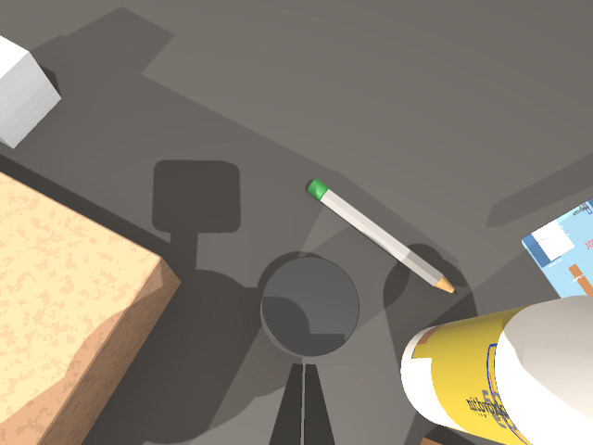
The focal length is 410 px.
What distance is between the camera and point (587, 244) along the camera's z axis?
28.5 cm

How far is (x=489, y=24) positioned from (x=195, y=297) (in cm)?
32.1

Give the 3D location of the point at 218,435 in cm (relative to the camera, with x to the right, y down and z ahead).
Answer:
(-4.2, 11.5, 22.2)

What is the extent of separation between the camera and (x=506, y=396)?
0.474 feet

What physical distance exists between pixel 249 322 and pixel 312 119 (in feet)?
0.484

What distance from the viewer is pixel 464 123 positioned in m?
0.308

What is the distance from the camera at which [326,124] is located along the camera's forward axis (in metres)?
0.294

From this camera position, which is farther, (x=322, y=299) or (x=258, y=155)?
(x=258, y=155)

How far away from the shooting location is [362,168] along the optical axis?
0.937 feet

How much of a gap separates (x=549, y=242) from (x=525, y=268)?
0.091ft

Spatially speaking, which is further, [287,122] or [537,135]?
[537,135]

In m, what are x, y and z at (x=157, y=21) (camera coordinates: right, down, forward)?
(-0.104, -0.150, 0.307)

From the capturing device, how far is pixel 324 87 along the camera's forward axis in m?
0.304

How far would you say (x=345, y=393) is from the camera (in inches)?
9.28

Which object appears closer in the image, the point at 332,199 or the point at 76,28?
the point at 332,199

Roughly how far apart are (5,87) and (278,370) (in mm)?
223

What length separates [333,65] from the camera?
31.2 cm
